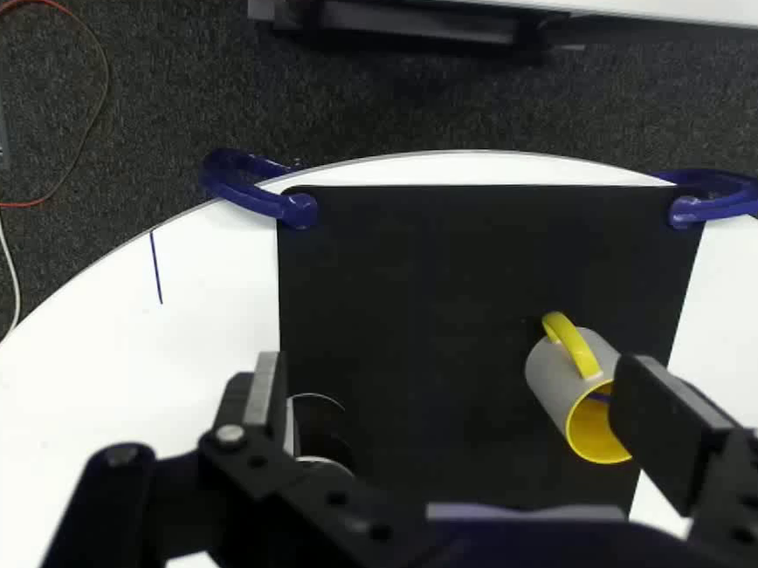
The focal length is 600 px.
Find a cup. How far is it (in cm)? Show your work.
Pixel: (572, 357)
Edges: (566, 317), (582, 458)
Apparent span = √((582 - 566)² + (458 - 317)²) = 142 px
Real span ≈ 11.6 cm
Distance = focal length · real span / apparent span = 600 · 11.6 / 142 = 49.0 cm
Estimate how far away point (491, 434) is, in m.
0.593
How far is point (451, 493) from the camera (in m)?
0.618
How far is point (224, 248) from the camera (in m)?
0.511
